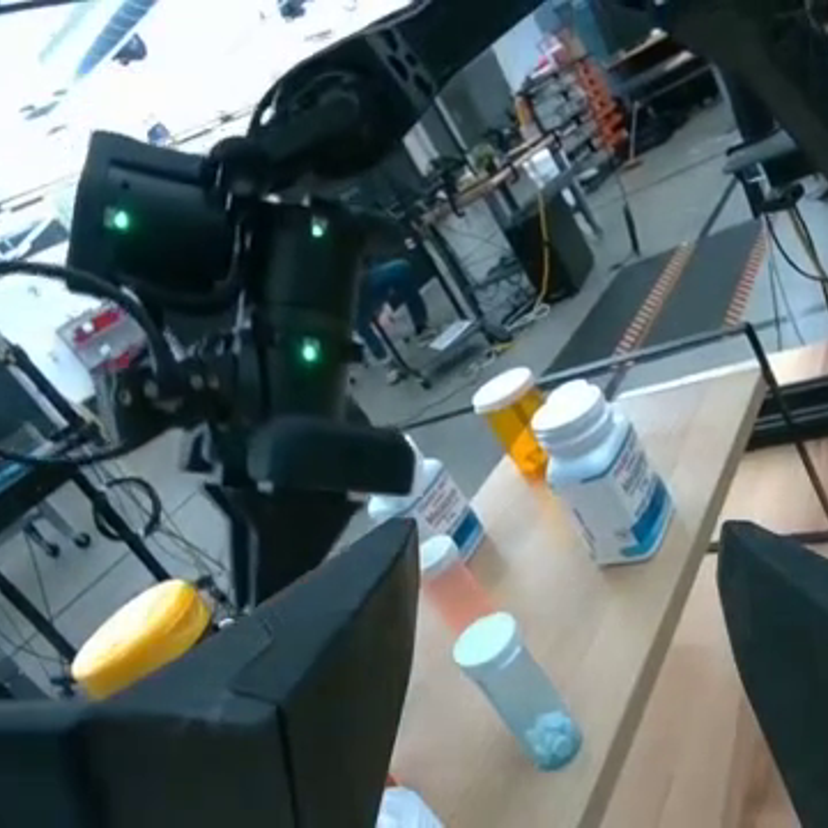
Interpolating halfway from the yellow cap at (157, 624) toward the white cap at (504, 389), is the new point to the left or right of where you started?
right
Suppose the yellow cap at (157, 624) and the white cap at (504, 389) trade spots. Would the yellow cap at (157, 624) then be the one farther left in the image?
no
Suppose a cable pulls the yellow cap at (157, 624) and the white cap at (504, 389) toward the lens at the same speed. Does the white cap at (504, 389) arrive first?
no
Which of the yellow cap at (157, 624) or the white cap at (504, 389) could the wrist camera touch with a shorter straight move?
the yellow cap
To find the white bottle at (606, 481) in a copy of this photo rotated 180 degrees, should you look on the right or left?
left
